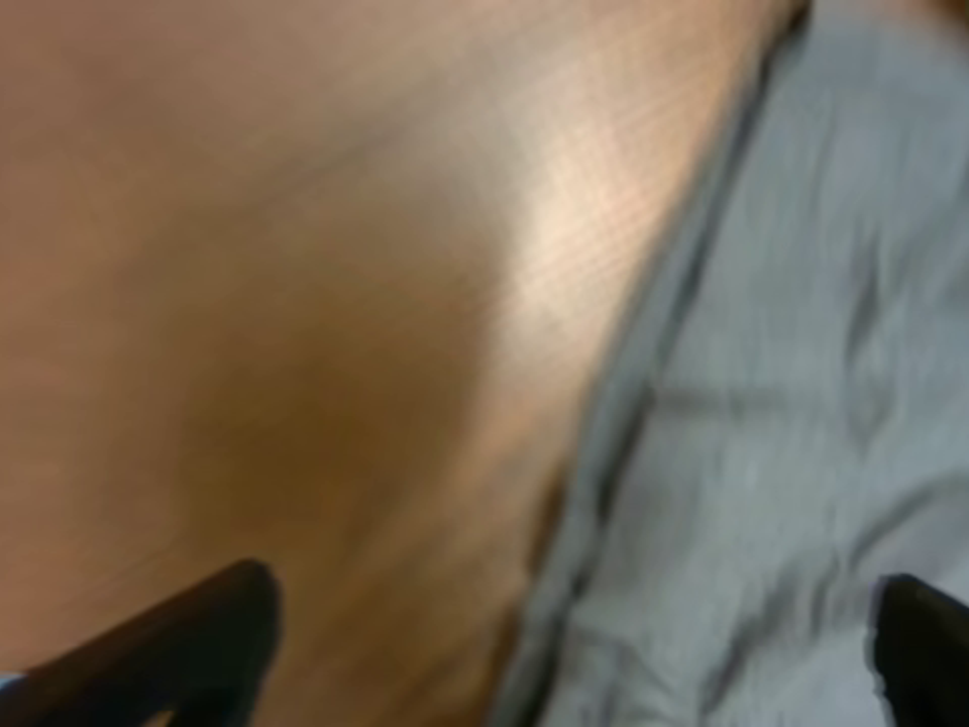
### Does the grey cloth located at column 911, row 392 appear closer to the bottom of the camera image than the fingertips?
no

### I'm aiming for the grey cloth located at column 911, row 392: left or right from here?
right

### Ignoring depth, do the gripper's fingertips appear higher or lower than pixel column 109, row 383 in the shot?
lower

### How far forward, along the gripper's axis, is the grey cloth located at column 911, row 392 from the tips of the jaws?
approximately 0.116 m

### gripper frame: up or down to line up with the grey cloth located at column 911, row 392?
down

